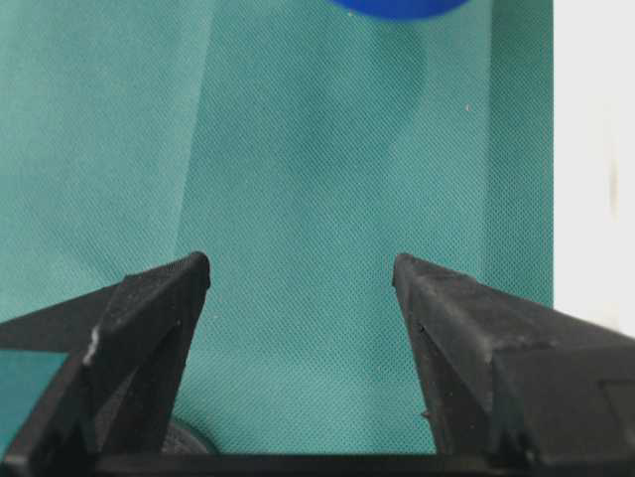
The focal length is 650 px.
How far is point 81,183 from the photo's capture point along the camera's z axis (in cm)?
25.0

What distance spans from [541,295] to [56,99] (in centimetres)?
20.5

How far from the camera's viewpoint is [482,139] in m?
0.26

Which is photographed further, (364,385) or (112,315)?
(364,385)

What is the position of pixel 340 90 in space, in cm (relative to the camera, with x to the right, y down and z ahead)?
(1.1, -6.4, 26.3)

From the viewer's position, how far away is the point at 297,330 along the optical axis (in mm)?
240

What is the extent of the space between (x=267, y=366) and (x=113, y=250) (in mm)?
73

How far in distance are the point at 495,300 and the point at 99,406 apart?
0.221 ft

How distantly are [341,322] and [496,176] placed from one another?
0.279 feet

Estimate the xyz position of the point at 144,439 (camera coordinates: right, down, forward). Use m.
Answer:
(-0.031, 0.035, 0.117)

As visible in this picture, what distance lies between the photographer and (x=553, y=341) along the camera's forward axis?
0.09 meters

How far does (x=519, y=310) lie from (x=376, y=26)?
7.61 inches

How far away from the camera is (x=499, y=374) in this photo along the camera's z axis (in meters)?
0.09

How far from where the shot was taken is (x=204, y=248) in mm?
246

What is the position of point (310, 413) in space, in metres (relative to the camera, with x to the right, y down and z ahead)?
(-0.001, 0.060, 0.233)

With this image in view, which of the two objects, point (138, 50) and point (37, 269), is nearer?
point (37, 269)

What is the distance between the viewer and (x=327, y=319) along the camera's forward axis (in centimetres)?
24.2

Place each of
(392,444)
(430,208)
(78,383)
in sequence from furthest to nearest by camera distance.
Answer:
(430,208), (392,444), (78,383)

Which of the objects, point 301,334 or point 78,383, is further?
point 301,334

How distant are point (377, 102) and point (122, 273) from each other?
4.77 inches

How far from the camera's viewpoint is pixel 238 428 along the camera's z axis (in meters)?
0.23

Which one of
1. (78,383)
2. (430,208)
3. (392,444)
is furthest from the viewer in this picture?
(430,208)

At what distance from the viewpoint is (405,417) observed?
23.4 cm
